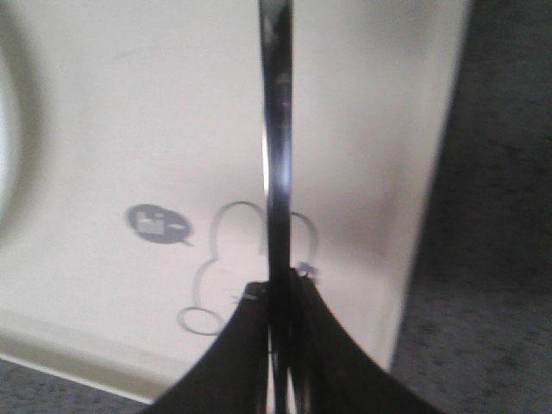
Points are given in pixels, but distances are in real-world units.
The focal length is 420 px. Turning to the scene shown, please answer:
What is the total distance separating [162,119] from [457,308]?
157mm

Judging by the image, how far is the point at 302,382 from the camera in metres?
0.069

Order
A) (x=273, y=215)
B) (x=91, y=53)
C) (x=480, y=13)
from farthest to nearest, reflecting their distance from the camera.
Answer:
1. (x=91, y=53)
2. (x=480, y=13)
3. (x=273, y=215)

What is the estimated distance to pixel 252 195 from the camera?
0.193 metres

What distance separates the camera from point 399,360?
199mm

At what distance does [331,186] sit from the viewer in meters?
0.187

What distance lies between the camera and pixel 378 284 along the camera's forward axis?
0.627 ft

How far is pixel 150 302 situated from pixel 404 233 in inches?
4.93

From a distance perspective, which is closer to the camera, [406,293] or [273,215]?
[273,215]

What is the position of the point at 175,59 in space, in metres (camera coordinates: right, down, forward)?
(-0.043, -0.060, 0.187)

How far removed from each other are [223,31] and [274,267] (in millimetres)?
119

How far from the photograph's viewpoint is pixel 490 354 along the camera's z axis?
0.632 feet

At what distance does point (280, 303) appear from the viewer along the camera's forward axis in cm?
10.0

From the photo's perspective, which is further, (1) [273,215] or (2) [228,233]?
(2) [228,233]

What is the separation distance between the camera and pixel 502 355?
0.630ft

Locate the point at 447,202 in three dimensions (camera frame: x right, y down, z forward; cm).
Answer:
(7.5, 0.2, 18.3)

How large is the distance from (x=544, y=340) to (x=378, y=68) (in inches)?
5.49

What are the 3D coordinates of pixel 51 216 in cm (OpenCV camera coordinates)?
(-10.8, 1.0, 20.8)

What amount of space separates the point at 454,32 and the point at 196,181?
0.407 feet

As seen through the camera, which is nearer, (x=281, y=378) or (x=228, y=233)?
(x=281, y=378)

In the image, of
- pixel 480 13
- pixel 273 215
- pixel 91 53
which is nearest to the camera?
pixel 273 215

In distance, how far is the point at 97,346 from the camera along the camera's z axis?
21.6 cm

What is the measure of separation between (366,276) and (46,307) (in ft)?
0.529
